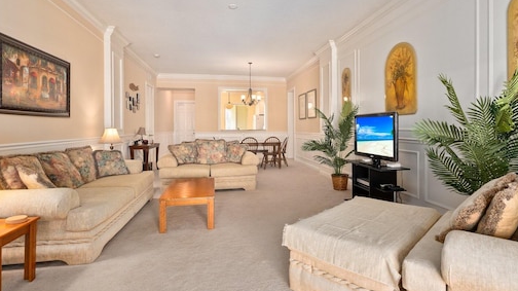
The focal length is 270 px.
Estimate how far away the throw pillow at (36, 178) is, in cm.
228.5
